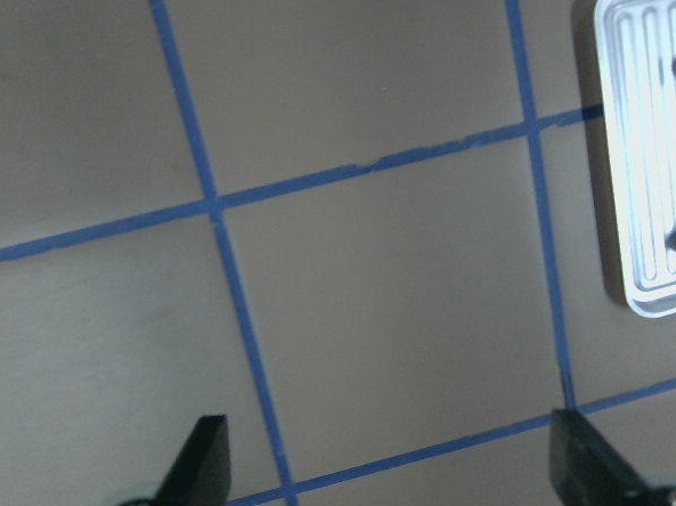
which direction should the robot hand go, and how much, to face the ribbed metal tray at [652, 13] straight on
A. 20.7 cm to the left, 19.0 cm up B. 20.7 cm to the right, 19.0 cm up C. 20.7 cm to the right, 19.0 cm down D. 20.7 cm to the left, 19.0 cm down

B. 20.7 cm to the right, 19.0 cm up

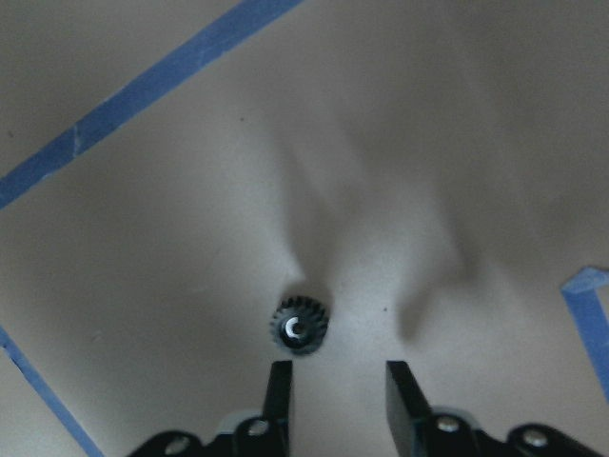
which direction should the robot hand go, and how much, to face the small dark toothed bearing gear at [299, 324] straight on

1.5 cm to the left, 1.8 cm up

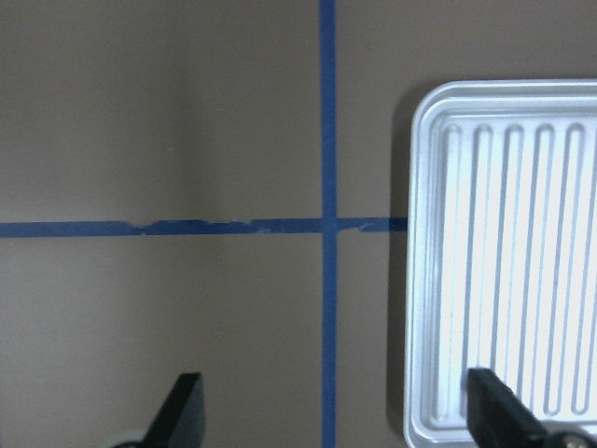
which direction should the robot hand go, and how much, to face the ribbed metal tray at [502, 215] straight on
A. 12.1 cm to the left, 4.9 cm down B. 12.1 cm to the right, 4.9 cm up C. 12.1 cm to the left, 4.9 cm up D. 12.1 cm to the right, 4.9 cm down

B. 12.1 cm to the right, 4.9 cm up

